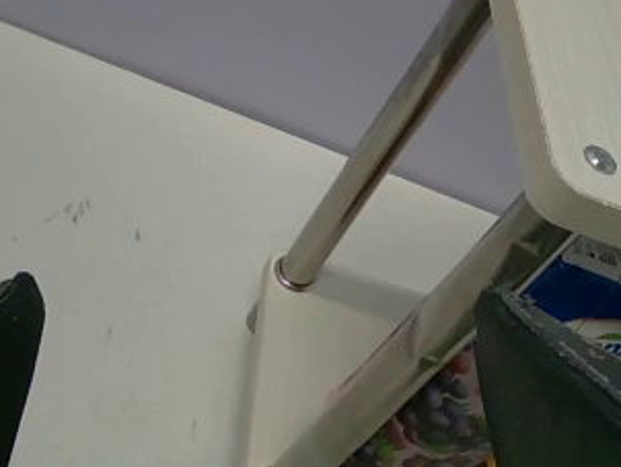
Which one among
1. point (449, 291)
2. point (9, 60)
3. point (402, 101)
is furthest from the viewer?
point (9, 60)

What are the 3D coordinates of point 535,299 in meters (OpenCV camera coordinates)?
(0.092, 0.027, 0.333)

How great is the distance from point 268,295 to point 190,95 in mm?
265

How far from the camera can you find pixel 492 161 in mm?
762

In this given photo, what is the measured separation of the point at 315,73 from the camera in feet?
2.337

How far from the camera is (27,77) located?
0.664 metres

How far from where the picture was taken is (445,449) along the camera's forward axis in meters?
0.416

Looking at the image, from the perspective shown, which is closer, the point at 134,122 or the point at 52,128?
the point at 52,128

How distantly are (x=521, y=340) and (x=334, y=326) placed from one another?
429 millimetres

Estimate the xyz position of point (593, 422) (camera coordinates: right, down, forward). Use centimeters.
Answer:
(3.2, 2.2, 9.4)

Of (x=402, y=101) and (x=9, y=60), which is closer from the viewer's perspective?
(x=402, y=101)

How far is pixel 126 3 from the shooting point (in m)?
0.675

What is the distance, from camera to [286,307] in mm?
542

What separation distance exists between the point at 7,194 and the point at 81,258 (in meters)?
0.075

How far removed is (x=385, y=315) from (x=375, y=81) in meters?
0.238

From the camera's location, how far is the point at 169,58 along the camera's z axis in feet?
2.334

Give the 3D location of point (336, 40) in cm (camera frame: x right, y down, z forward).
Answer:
(2.2, -16.6, 68.6)

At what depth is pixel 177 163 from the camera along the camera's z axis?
2.212 feet

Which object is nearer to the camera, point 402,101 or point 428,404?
point 428,404

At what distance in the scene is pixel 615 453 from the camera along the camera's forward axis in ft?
0.289

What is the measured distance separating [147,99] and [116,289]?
0.204 m

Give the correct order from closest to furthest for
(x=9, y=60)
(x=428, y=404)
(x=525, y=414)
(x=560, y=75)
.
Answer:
(x=525, y=414), (x=560, y=75), (x=428, y=404), (x=9, y=60)

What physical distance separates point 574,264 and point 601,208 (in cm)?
7.5
